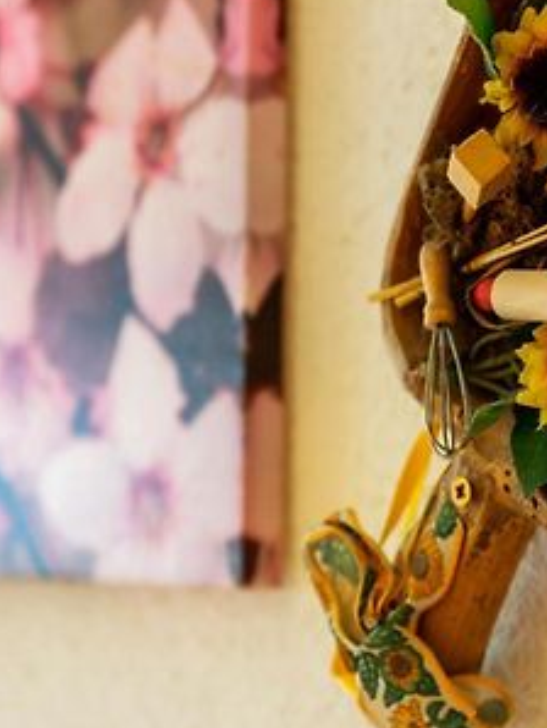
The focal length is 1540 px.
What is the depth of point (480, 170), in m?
0.641
